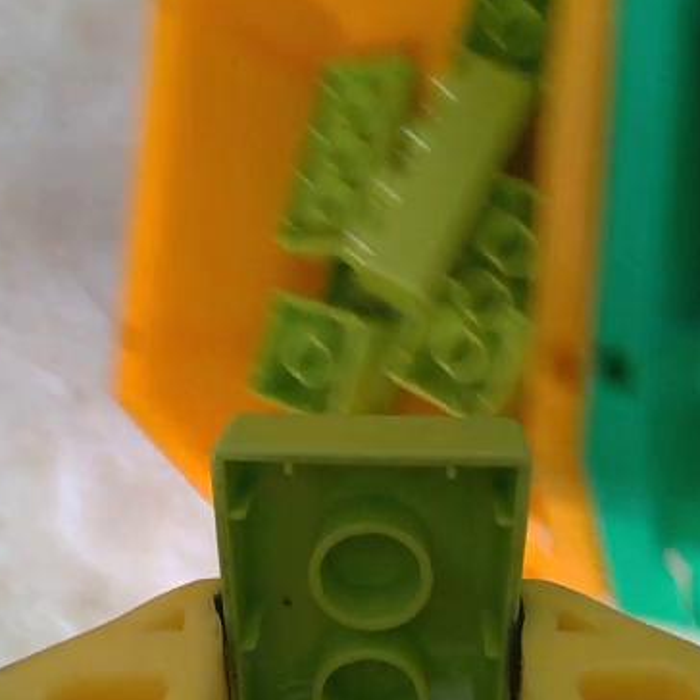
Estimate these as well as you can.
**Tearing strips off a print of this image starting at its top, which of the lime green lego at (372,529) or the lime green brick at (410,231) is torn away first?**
the lime green brick

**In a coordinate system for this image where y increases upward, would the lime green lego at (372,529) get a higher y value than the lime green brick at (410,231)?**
no

